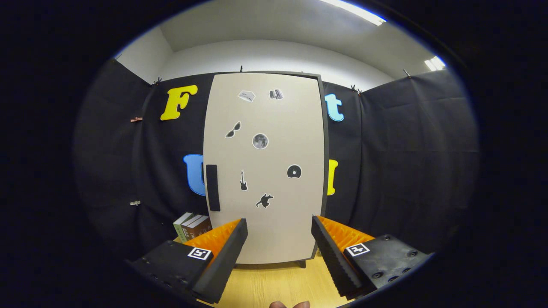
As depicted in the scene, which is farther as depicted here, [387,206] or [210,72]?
[210,72]

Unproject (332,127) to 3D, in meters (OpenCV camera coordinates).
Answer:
(0.403, -0.269, 0.952)

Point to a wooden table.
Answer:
(274, 285)

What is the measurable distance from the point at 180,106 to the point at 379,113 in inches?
55.23

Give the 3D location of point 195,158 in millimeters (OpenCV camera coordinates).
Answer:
(-548, -12, 827)

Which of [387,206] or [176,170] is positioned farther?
[176,170]

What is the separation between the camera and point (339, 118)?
94.3cm

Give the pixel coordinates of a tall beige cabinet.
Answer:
[265, 167]

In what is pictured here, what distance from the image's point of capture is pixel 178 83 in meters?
0.788

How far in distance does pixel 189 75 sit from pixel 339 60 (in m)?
1.475

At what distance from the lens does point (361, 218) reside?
30.89 inches

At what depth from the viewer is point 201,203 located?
2.718ft

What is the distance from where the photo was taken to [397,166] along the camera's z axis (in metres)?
0.590

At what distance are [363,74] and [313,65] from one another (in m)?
0.621

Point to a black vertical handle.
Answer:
(213, 187)

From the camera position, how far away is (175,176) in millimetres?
804

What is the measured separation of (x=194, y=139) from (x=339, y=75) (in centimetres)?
136.5

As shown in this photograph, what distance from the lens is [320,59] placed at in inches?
38.58

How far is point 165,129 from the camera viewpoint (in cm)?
78.2
